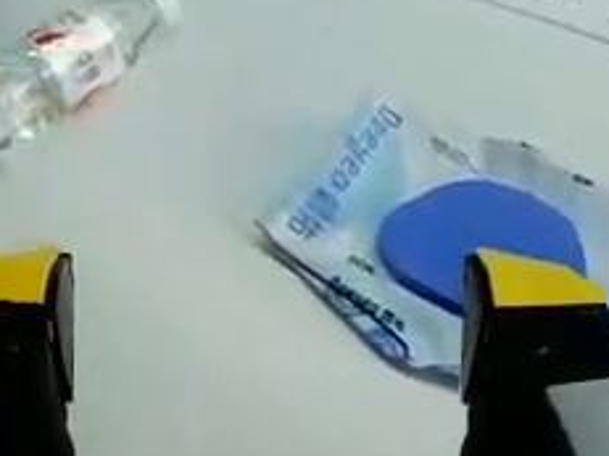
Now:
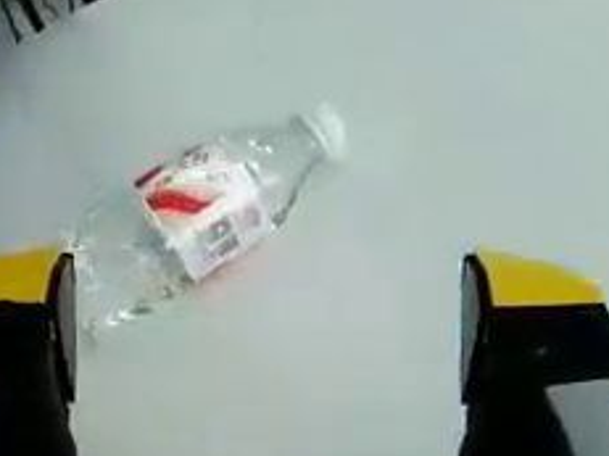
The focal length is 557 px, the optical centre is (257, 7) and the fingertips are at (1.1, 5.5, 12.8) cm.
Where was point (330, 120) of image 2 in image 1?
out of view
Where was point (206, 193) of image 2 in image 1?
[76, 32]
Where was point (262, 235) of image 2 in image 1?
[119, 73]
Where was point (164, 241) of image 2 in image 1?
[46, 67]
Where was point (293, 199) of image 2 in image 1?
[140, 45]
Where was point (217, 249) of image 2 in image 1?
[85, 75]
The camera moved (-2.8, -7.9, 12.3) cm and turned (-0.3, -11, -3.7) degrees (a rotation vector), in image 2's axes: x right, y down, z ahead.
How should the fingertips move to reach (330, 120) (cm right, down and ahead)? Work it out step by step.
Match in image 1: out of view, so can't triangulate
Depth by eye ≈ 29.6 cm
Right of the camera ≈ 4.0 cm
Down from the camera ≈ 6.2 cm
From the fingertips = (right, down, depth) − fingertips = (4.0, 6.2, 29.6) − (1.1, 5.5, 12.8) = (2.9, 0.7, 16.8) cm
Is that point where the fingertips would close? no
